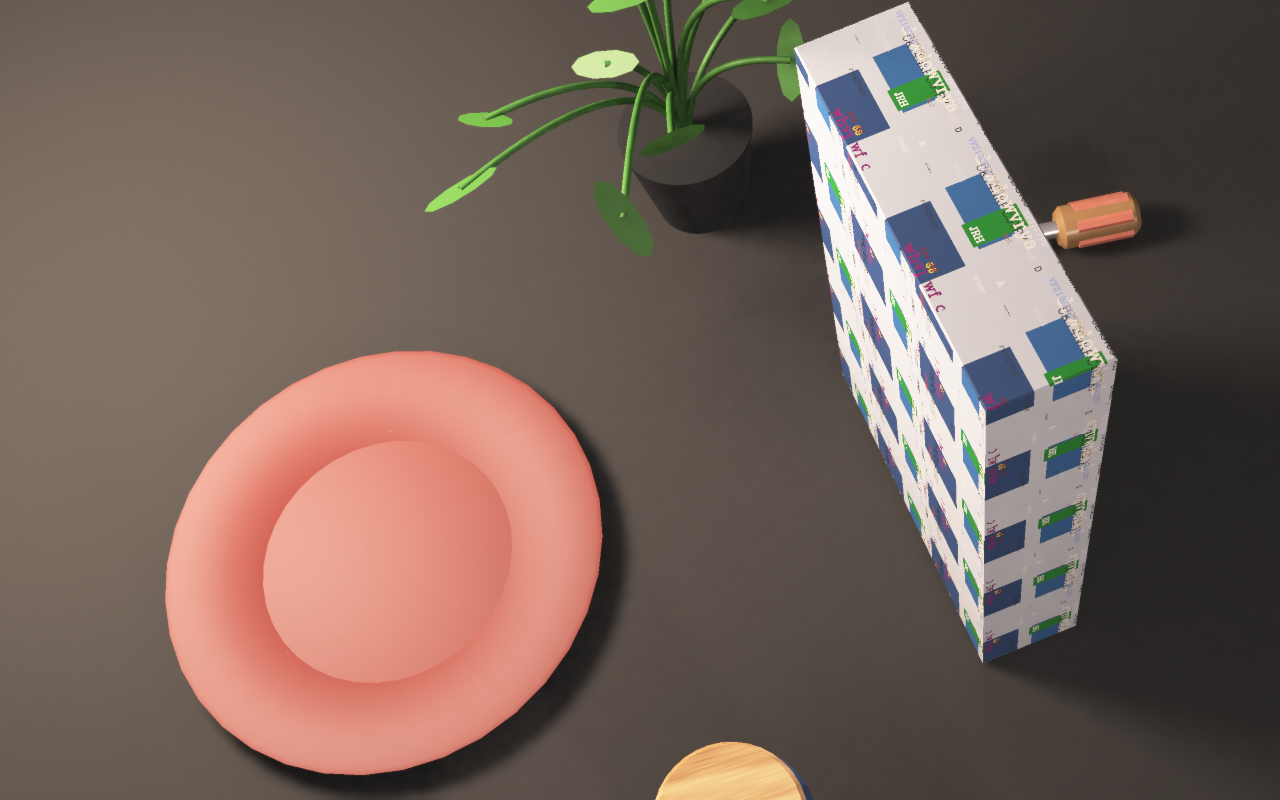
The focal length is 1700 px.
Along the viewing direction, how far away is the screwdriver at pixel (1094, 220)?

97.3 centimeters

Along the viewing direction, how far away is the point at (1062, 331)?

63.9 centimeters

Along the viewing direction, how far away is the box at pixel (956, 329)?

64.8 centimeters

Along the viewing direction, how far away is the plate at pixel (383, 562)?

97.9 centimeters

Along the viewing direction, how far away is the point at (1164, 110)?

102.8 centimeters

